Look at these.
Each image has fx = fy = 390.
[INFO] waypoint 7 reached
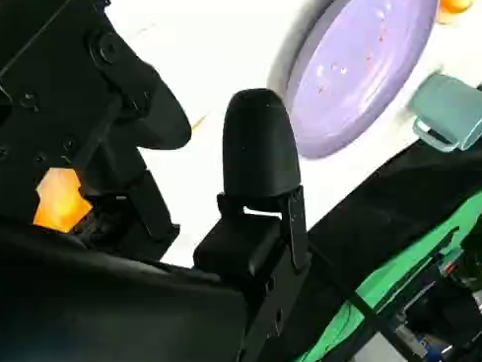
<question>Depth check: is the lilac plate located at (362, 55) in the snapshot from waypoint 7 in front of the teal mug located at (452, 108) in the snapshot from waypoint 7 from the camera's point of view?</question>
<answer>Yes.</answer>
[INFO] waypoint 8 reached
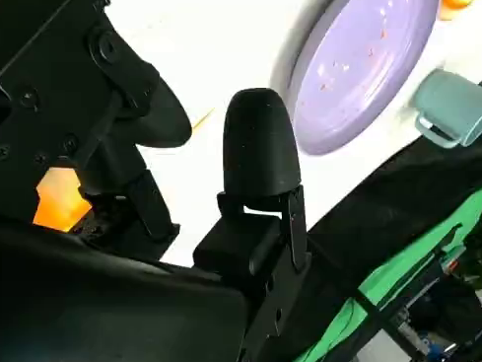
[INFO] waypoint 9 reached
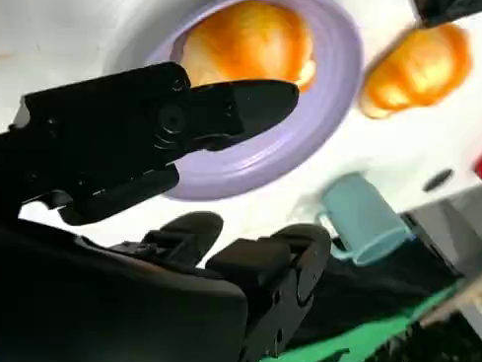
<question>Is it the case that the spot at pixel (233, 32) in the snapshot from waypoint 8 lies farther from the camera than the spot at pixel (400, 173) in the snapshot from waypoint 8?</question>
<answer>No.</answer>
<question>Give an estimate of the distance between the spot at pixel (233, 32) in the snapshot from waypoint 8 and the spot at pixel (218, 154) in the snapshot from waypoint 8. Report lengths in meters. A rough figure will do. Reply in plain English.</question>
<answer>approx 0.11 m</answer>
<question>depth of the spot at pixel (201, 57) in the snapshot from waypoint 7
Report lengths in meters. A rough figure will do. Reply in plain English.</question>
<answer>Estimated at 0.26 m.</answer>
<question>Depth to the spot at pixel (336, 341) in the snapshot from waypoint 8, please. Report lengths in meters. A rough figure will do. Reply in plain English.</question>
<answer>Close to 0.90 m.</answer>
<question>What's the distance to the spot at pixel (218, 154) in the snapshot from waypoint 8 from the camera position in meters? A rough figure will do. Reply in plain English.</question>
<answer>0.33 m from the camera.</answer>
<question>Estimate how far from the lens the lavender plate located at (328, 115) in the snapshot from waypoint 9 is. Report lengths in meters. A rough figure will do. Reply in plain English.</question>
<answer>About 0.35 m.</answer>
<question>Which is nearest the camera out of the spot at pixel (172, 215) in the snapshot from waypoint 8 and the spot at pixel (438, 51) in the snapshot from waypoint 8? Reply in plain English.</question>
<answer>The spot at pixel (172, 215) in the snapshot from waypoint 8 is in front.</answer>
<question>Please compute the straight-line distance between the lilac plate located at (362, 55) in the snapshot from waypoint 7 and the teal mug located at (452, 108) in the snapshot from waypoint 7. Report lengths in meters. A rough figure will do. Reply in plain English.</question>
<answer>About 0.21 m, straight-line.</answer>
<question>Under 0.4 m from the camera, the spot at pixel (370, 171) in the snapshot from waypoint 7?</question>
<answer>No.</answer>
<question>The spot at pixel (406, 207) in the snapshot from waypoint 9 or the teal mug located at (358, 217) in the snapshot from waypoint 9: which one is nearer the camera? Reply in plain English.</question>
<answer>The closer one is the teal mug located at (358, 217) in the snapshot from waypoint 9.</answer>
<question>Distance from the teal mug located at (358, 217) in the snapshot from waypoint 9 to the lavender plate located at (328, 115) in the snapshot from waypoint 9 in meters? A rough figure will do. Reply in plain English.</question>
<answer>Looks like 0.16 m.</answer>
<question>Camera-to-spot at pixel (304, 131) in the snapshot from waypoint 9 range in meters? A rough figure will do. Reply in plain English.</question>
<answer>Approximately 0.36 m.</answer>
